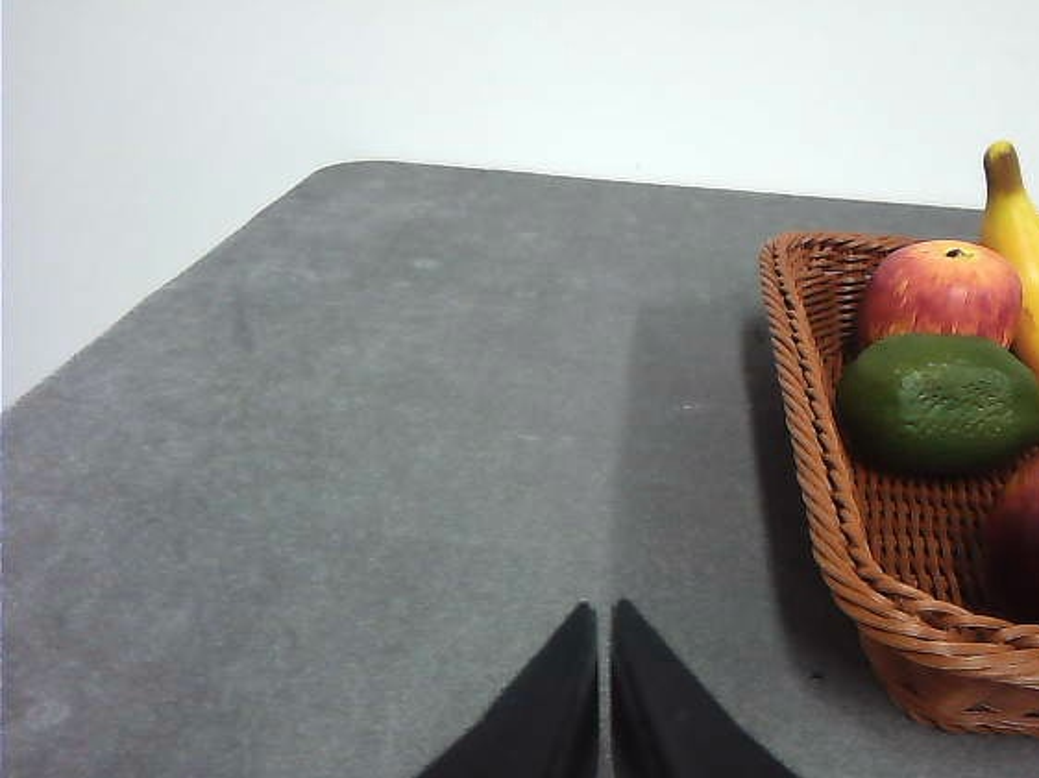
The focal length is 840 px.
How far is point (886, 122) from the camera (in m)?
0.673
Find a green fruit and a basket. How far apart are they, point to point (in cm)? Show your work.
Green fruit: pixel (930, 405), depth ~ 32.0 cm
Basket: pixel (897, 553), depth ~ 30.7 cm
Difference across the image ~ 5.7 cm
Depth difference = 32.0 - 30.7 = 1.3 cm
Straight-line distance = sqrt(difference across the image**2 + depth difference**2) = sqrt(5.7**2 + 1.3**2) = 5.8 cm
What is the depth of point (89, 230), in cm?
73.8
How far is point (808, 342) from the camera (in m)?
0.334
